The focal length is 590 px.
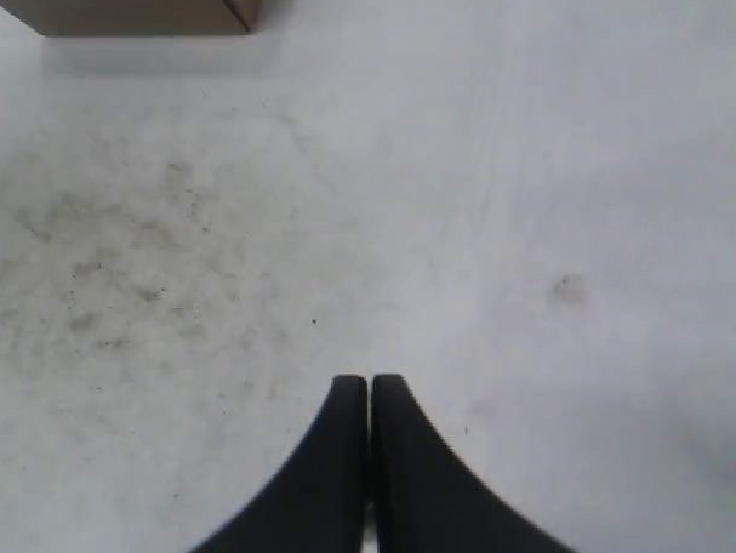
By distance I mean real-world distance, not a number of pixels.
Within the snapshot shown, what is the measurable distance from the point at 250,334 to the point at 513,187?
15.3cm

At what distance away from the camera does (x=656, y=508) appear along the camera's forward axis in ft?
0.779

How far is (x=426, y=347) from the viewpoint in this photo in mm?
281

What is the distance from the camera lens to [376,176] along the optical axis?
0.319 meters

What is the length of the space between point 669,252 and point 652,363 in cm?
5.1

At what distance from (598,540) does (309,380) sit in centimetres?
13.9

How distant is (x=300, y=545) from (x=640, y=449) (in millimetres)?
220

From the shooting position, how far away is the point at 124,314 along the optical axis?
327 millimetres

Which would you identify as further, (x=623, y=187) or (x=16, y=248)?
(x=16, y=248)

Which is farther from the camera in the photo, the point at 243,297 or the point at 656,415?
the point at 243,297

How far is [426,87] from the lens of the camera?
33.0cm

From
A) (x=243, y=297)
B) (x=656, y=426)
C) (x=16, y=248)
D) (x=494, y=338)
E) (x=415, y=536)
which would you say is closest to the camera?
(x=415, y=536)

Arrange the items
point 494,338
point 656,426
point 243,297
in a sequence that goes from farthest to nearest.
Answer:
1. point 243,297
2. point 494,338
3. point 656,426

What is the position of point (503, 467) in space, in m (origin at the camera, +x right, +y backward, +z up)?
(0.057, -0.256, -0.080)

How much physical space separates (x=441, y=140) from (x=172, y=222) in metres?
0.159

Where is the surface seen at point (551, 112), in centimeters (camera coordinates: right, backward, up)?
(9.5, -30.6, 8.5)

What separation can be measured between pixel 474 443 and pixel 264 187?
6.93 inches

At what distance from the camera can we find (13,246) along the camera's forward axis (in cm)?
36.0

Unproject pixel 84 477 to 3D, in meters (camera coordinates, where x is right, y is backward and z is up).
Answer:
(-0.140, -0.301, -0.099)

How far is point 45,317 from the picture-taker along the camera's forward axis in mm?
338

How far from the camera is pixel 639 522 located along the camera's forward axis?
0.779 ft

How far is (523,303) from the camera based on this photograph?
27.7 centimetres
